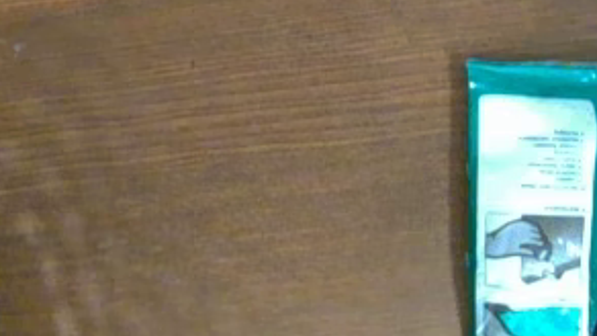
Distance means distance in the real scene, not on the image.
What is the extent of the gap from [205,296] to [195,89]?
11.7 centimetres

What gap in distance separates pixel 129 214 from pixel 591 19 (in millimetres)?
281

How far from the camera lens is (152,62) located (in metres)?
0.376

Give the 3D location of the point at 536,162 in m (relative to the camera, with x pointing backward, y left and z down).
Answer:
(-0.356, -0.125, -0.003)

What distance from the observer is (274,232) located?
377mm

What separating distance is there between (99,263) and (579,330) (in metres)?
0.263

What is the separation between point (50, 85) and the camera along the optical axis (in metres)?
0.377

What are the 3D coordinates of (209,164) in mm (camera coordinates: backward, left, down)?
(-377, 51, -2)

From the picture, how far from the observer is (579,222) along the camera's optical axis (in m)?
0.357

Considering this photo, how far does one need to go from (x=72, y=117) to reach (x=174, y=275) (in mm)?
108

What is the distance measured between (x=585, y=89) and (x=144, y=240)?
25.6cm

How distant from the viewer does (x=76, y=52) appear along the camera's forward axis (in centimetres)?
37.6

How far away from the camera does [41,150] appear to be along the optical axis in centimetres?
37.8

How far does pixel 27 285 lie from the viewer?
380mm

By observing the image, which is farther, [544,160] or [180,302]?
[180,302]

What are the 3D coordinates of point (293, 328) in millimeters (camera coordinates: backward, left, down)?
(-379, 4, 89)

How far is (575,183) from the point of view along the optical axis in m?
0.356

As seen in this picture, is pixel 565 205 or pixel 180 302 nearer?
pixel 565 205

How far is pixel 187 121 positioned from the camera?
1.235 ft

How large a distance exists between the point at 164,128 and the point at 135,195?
0.042 m
